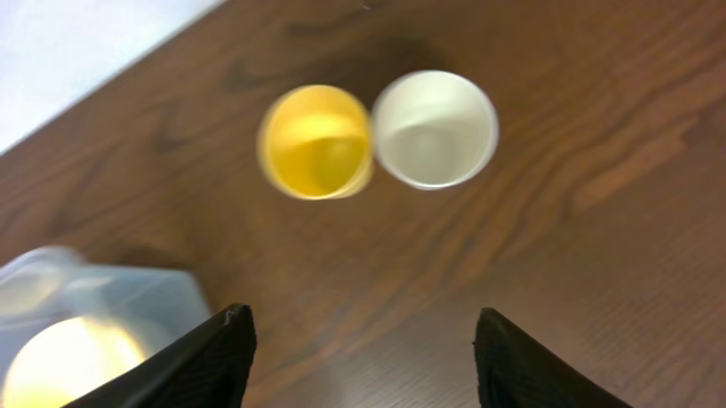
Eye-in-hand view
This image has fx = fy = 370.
**Question:** Must the jaws be moved left so they line up with the yellow bowl seen at (315, 149)?
**Answer:** Yes.

**Question:** How far forward, along the gripper's axis, is the yellow bowl seen at (315, 149) from the tips of the jaws? Use m. Round it.
**Answer:** 0.24 m.

